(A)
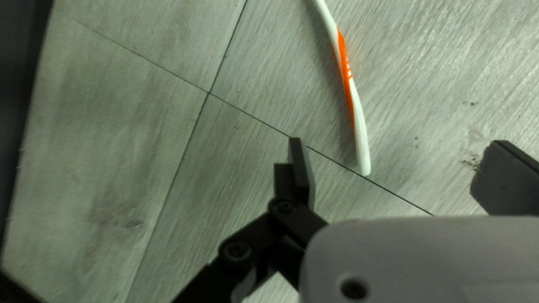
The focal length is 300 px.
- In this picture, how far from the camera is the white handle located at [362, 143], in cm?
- 19.5 cm or so.
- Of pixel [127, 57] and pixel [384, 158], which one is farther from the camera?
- I'd go with pixel [127, 57].
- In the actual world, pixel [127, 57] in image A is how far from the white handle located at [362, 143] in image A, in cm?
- Looks like 18.8 cm.
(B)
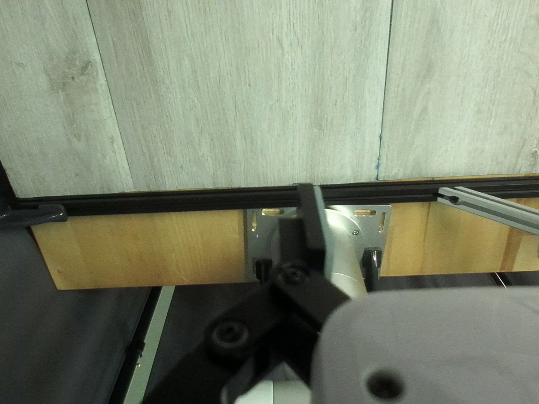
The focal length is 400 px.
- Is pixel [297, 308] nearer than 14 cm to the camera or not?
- Yep.
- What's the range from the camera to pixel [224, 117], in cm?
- Looks like 46.5 cm.
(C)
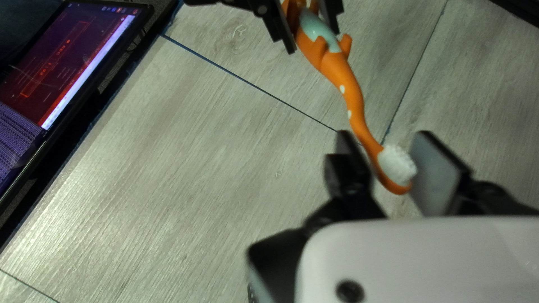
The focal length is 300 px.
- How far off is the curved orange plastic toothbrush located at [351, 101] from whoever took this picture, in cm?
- I'd say 16.7 cm.
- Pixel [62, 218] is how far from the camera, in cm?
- Roughly 31.8 cm from the viewpoint.
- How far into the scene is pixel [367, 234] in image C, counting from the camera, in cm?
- 8.0 cm from the camera.
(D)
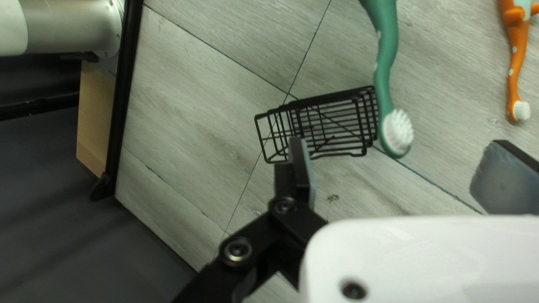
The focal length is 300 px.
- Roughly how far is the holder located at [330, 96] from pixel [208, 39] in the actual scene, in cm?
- I get 22.0 cm.
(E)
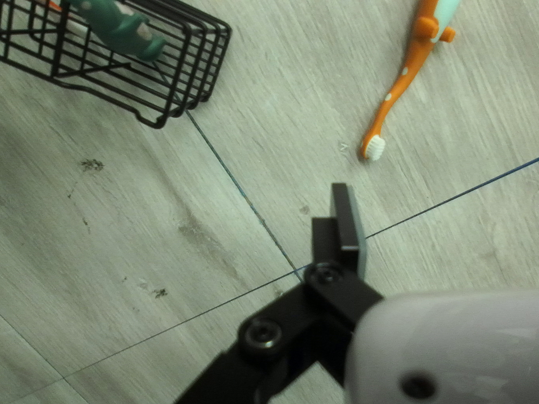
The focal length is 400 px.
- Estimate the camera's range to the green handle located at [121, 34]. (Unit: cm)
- Its depth is about 23.1 cm.
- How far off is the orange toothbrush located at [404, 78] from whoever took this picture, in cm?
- 28.7 cm.
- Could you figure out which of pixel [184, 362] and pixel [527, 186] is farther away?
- I'd go with pixel [184, 362].
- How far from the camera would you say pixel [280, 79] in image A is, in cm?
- The depth is 20.6 cm.
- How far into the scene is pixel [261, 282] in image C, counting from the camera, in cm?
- 9.1 cm, roughly.
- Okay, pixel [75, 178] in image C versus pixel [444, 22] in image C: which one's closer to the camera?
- pixel [75, 178] in image C
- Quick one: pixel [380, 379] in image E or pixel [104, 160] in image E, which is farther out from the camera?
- Pixel [104, 160] in image E is further away.
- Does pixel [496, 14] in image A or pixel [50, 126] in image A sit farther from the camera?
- That would be pixel [50, 126] in image A.
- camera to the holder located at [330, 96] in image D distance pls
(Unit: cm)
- Depth: 38.0 cm.
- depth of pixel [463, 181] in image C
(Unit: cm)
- Depth: 12.1 cm.
